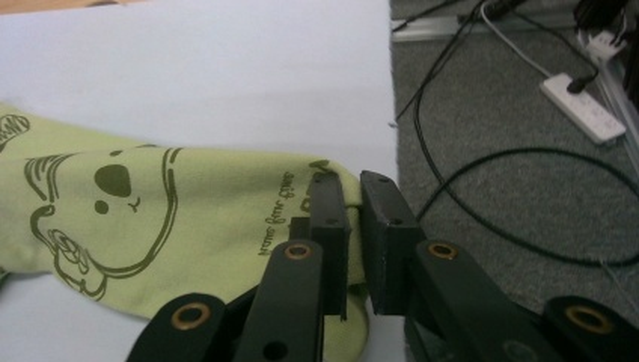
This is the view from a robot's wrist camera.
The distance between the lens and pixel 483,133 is 832mm.
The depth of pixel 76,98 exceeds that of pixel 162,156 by 100mm.
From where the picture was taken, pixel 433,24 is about 1015mm away.
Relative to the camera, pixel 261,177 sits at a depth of 100mm.
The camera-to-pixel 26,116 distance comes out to 199mm.
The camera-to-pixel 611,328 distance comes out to 56mm.
